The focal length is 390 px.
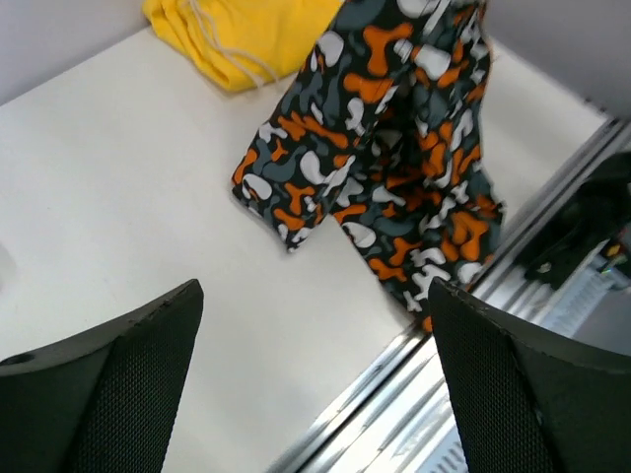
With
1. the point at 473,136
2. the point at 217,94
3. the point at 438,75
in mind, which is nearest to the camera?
the point at 438,75

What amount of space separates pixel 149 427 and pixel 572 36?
85.3 centimetres

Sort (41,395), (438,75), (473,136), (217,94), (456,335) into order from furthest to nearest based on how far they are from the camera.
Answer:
(217,94) > (473,136) > (438,75) > (456,335) > (41,395)

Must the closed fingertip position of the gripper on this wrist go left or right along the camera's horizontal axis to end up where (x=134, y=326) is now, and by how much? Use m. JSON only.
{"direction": "left", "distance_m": 0.044}

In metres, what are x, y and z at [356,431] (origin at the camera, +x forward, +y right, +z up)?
(0.463, 0.049, -0.232)

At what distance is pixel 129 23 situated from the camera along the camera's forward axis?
2.242 feet

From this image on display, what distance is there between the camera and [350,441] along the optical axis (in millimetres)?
459

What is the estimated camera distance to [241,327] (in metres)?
0.505

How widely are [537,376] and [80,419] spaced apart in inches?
3.60

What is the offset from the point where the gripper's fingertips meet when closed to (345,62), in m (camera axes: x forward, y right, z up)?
(0.222, 0.031, 0.190)

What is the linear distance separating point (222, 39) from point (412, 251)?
0.467 m

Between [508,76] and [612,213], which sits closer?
[612,213]

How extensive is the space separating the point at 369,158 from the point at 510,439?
0.492 metres

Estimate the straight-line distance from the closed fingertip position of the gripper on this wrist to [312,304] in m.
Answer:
0.377

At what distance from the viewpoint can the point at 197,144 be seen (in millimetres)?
614

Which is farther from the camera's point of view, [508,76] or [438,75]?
[508,76]

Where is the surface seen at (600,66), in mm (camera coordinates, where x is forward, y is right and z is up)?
(662, 500, 304)

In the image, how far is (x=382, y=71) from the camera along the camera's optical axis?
0.358 m

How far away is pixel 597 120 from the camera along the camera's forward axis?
65.3cm

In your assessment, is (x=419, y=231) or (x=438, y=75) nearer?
(x=438, y=75)

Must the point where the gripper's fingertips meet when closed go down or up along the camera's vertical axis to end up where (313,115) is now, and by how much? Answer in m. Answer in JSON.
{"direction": "up", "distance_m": 0.157}

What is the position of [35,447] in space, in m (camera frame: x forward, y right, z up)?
(0.066, -0.048, -0.036)

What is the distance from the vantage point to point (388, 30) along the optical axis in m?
0.335

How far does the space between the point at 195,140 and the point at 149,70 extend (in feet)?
0.580

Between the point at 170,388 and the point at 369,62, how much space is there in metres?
0.334

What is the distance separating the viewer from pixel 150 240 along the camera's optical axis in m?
0.547

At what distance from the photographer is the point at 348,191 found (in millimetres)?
559
